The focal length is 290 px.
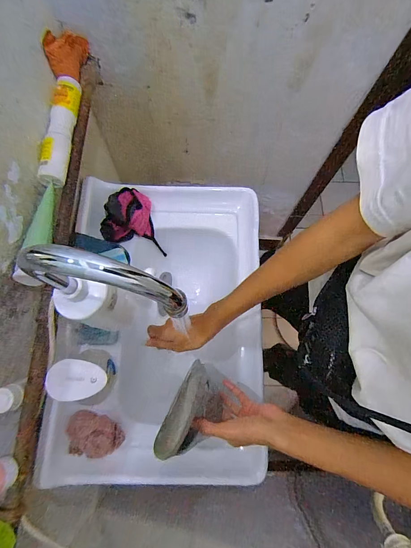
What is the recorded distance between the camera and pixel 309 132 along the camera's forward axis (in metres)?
0.779

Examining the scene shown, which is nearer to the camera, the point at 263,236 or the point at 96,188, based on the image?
the point at 96,188

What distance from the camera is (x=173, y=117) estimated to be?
72.0 centimetres

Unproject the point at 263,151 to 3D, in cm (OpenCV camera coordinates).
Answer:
(17.2, -36.1, 84.0)

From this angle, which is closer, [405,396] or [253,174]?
[405,396]

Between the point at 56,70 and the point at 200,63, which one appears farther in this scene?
the point at 200,63

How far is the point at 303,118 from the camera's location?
73.5 cm

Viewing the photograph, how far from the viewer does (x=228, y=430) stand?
0.410 meters

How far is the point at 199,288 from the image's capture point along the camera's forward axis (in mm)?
777

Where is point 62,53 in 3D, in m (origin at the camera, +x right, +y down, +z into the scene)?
(-0.243, -0.377, 0.487)

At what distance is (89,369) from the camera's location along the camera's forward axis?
1.383 ft

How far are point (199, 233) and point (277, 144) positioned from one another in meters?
0.366

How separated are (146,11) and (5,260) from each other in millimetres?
477

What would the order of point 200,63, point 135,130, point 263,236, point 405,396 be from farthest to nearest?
point 263,236 → point 135,130 → point 200,63 → point 405,396

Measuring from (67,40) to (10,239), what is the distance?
15.67 inches

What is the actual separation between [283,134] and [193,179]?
30.3 centimetres

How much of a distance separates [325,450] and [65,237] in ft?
1.857

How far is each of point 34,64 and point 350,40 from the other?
0.570 m

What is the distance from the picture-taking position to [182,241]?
0.719 metres

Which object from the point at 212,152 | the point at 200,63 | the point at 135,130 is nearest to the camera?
the point at 200,63

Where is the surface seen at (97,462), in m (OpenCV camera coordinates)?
(-0.196, 0.343, 0.519)

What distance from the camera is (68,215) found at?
0.574 meters

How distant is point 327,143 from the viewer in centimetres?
82.1
